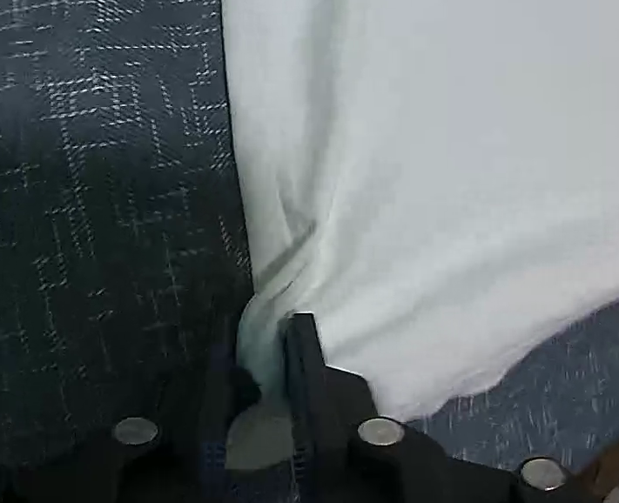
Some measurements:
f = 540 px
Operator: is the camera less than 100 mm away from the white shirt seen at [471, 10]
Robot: No
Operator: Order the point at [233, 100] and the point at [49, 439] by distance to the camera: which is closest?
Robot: The point at [49, 439]
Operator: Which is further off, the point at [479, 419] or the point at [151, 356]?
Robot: The point at [479, 419]
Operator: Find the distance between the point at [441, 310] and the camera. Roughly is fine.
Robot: 169 mm
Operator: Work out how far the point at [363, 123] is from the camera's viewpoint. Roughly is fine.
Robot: 159 mm
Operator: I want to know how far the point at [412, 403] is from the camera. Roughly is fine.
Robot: 166 mm
